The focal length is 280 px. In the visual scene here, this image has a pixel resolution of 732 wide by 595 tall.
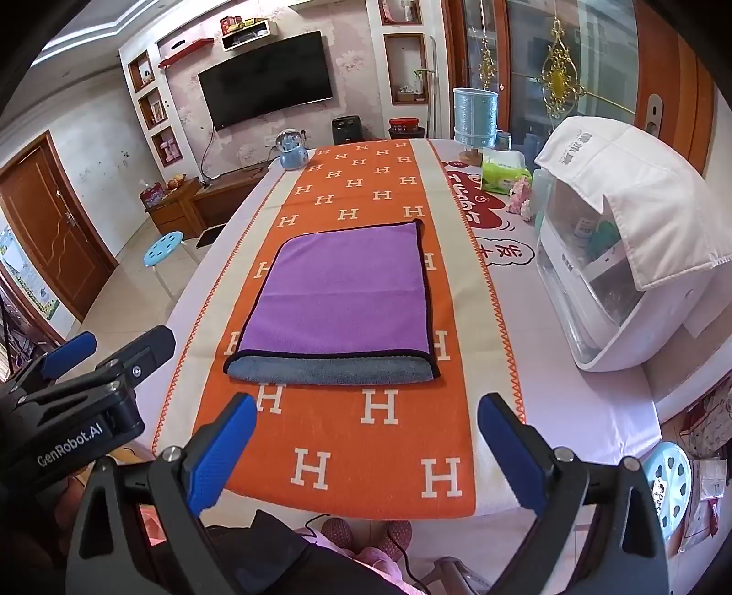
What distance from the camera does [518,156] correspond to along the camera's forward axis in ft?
1.89

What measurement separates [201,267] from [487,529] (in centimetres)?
120.4

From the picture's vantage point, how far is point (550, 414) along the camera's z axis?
283mm

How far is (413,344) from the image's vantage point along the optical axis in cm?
36.9

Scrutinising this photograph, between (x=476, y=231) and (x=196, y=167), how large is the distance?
2745mm

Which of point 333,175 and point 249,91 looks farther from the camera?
point 249,91

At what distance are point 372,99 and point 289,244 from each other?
197.6 centimetres

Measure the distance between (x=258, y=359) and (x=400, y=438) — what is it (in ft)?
0.73

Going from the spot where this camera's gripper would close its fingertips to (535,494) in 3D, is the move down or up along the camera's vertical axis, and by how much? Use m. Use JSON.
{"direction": "down", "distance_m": 0.018}

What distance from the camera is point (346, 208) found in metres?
0.63

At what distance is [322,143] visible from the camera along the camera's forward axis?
6.812ft

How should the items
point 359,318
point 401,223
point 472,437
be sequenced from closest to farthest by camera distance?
point 472,437
point 359,318
point 401,223

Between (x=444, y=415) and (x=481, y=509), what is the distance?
0.405 feet

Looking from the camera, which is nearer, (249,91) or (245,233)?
(245,233)

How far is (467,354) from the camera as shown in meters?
0.35

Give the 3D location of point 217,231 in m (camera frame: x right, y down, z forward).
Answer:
(-1.354, -0.749, 2.198)

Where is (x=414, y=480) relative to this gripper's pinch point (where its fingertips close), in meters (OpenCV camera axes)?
(0.050, 0.144, 0.135)

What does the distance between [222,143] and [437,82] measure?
1933 millimetres

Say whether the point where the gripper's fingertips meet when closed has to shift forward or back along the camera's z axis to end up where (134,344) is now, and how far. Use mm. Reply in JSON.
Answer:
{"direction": "back", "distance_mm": 35}

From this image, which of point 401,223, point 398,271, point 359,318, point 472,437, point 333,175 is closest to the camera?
point 472,437

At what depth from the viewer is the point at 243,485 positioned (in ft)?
0.90

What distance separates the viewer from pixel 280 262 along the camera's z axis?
0.52 metres

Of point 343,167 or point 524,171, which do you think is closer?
point 524,171

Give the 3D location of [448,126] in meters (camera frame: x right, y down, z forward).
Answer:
(0.575, -1.344, 1.607)

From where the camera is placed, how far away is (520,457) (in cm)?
7.3

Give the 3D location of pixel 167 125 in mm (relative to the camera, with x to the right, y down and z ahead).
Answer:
(-1865, -1767, 1645)

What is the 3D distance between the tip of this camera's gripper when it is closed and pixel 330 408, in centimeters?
22.3
